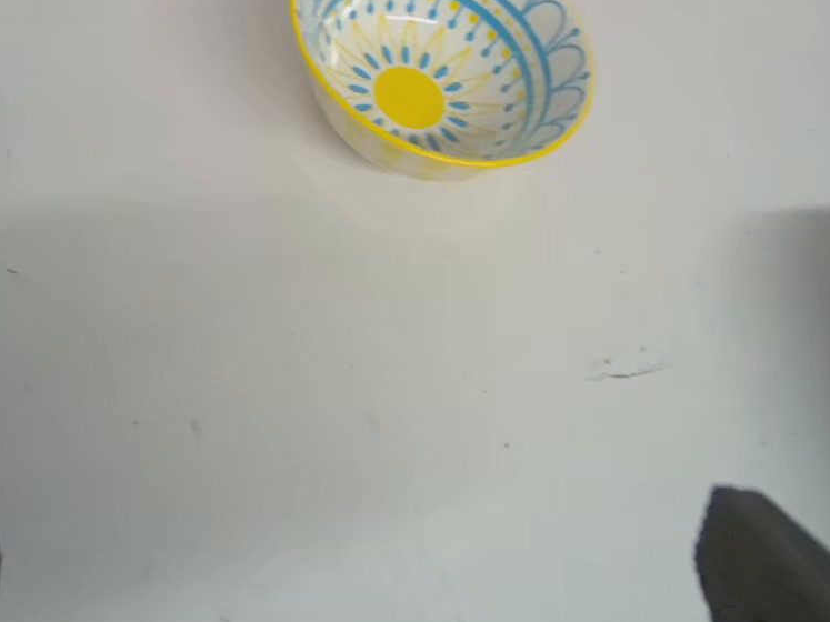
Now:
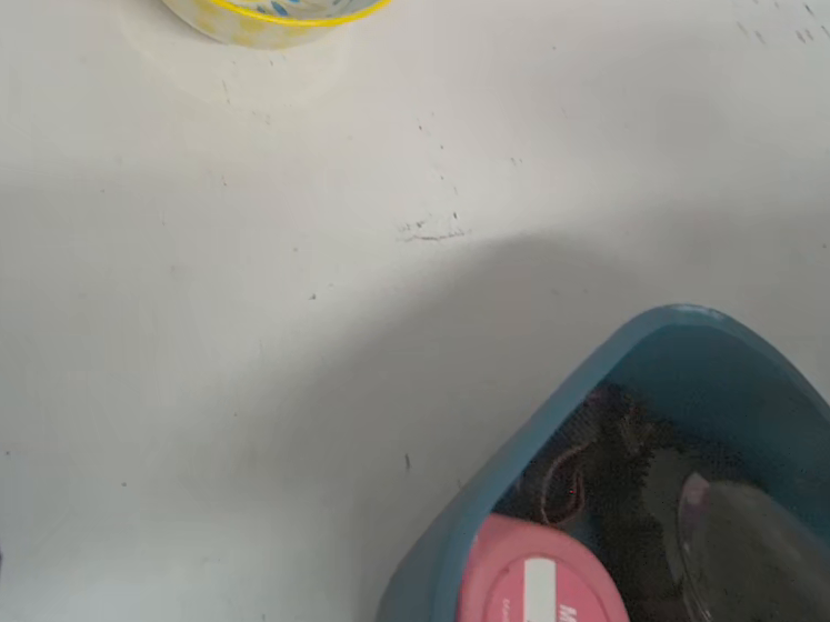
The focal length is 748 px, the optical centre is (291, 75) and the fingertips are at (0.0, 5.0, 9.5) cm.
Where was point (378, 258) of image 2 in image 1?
[570, 399]
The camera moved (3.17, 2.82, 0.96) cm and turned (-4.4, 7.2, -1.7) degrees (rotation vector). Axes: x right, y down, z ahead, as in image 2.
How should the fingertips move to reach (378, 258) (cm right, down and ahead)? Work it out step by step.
Match in image 1: (570, 399)
Lens distortion: small
Corrected for the turn = (570, 399) rotated by (4.4, -7.2, 1.7) degrees = (453, 329)
Parallax in x = 453 - 378 = 75 px
Pixels from centre = 453 - 291 = 162 px
Depth = (focal length × move right - pixels from centre × move ahead) / parallax = (748 × 3.17 - 162 × 0.96) / 75 = (2371.16 - 155.52) / 75 = 2215.64 / 75 = 29.5 cm
Right of the camera ≈ 3.4 cm
Down from the camera ≈ 6.7 cm
From the fingertips = (right, down, depth) - fingertips = (3.4, 6.7, 29.5) - (0.0, 5.0, 9.5) = (3.4, 1.7, 20.0) cm
Between the fingers? no
